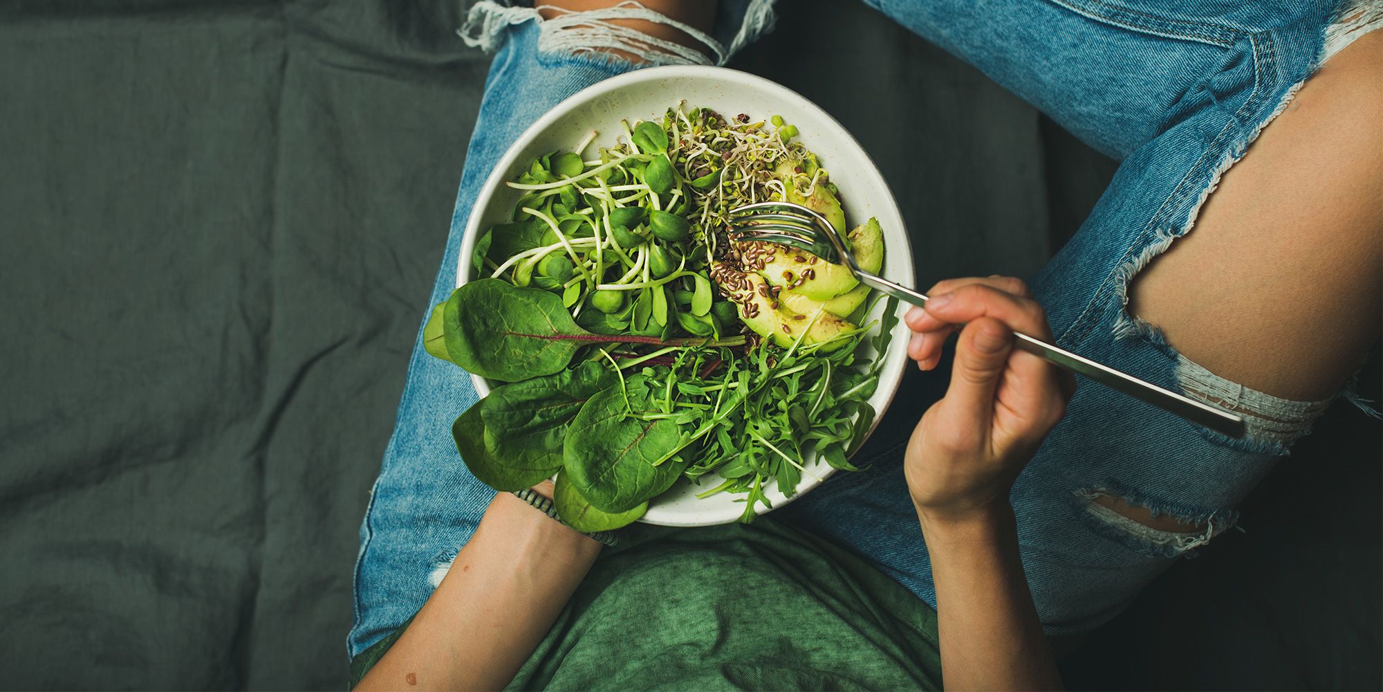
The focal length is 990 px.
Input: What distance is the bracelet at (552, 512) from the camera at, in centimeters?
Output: It's about 46.6 centimeters away.
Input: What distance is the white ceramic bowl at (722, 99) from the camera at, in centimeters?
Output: It's about 44.7 centimeters away.
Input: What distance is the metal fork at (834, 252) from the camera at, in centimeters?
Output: It's about 41.4 centimeters away.
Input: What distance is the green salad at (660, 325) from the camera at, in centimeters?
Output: It's about 41.8 centimeters away.
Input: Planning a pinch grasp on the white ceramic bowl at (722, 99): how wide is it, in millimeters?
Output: About 194 millimeters.
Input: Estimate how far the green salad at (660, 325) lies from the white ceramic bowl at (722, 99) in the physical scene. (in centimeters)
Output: ~11.0 centimeters
